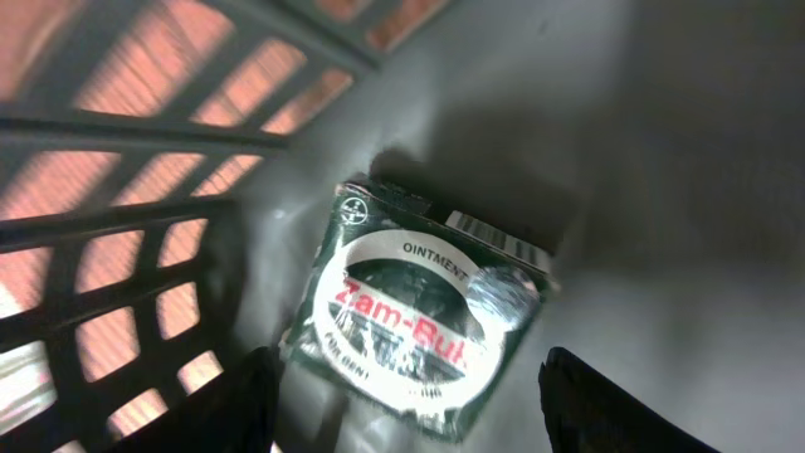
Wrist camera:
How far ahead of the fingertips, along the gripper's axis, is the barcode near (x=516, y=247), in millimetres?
32 millimetres
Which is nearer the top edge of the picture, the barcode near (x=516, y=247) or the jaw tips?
the barcode near (x=516, y=247)
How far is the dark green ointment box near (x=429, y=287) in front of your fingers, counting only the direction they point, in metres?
0.023 metres
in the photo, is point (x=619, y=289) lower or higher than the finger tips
higher
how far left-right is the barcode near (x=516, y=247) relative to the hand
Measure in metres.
0.032 metres right
